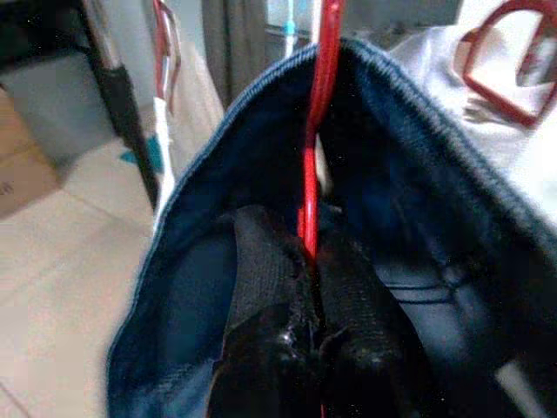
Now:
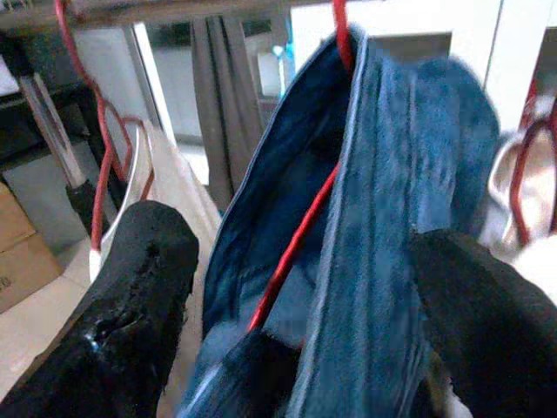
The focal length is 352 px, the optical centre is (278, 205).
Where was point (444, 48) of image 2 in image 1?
out of view
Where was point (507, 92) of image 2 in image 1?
[521, 32]
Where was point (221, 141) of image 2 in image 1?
[228, 66]
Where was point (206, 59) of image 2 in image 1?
out of view
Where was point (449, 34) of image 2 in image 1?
out of view
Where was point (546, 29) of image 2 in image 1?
out of view
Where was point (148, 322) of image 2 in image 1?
on the gripper
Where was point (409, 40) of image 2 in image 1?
out of view
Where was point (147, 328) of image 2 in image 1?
on the gripper
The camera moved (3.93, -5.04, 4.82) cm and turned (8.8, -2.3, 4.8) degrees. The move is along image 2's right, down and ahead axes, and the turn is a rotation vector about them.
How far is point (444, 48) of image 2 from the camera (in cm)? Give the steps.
In image 1: out of view, so can't triangulate
Depth ≈ 55.9 cm
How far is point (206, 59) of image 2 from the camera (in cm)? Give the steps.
In image 1: out of view, so can't triangulate
Depth ≈ 103.6 cm
